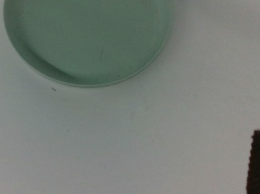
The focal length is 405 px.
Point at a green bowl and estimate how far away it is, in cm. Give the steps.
Position in the image: (89, 10)
Edges: (3, 13), (171, 13)
Apparent span = 171 - 3 = 168 px
Actual span ≈ 18.9 cm
Depth = focal length × actual span / apparent span = 405 × 18.9 / 168 = 45.6 cm
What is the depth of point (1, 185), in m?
0.400
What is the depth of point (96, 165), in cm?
40.8
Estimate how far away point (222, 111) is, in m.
0.429
